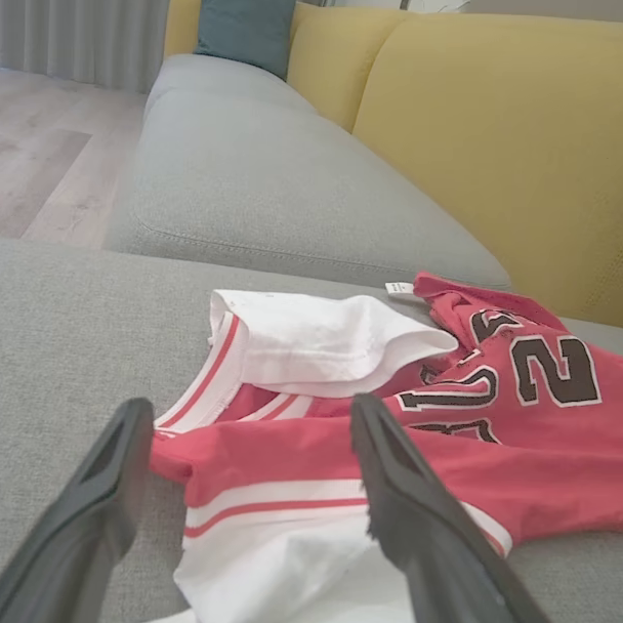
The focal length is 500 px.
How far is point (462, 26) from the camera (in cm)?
104.0
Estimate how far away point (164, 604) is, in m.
0.179
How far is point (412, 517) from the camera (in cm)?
7.6
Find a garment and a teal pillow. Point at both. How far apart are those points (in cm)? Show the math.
Garment: pixel (574, 442), depth: about 27.8 cm
Teal pillow: pixel (246, 11), depth: about 228.5 cm
Gap in the image plane: about 171.7 cm
Depth gap = 228.5 - 27.8 = 200.7 cm
Distance = sqrt(gap in the image plane^2 + depth gap^2) = sqrt(171.7^2 + 200.7^2) = 264.1 cm
